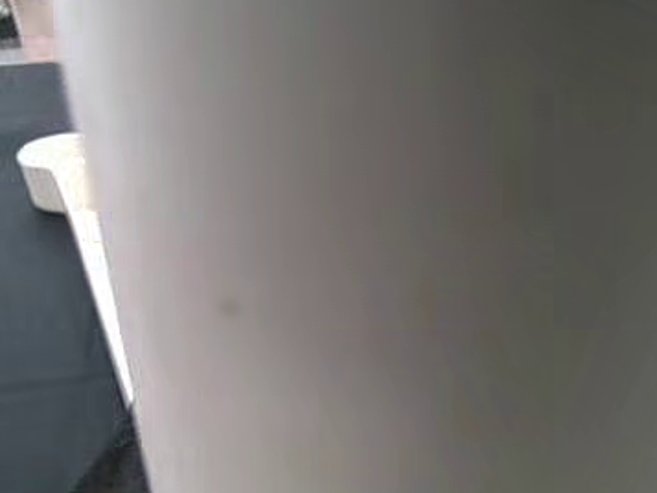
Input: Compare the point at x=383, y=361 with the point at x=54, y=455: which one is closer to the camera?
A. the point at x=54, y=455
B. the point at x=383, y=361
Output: B
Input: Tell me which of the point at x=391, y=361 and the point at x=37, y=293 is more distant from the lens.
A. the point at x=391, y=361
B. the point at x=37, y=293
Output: B
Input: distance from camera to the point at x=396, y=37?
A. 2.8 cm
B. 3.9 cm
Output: B
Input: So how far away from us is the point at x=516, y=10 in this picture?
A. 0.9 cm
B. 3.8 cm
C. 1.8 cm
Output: B
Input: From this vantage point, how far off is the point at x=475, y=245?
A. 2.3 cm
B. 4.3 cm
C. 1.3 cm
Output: B
